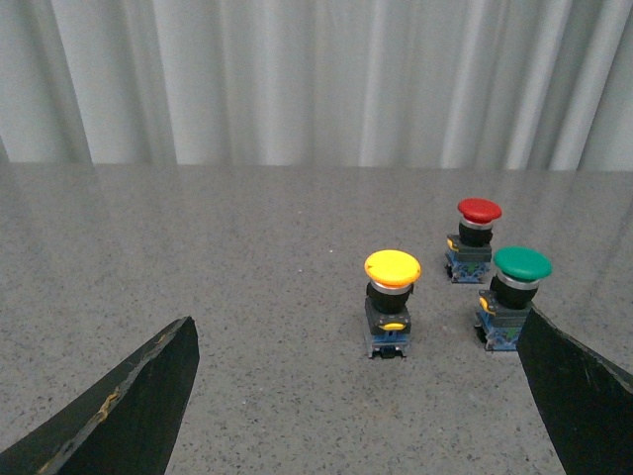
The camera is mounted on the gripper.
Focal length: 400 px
The range from the camera to the yellow button at (391, 304) is 28 cm.
With the gripper as reference, the yellow button at (391, 304) sits to the right.
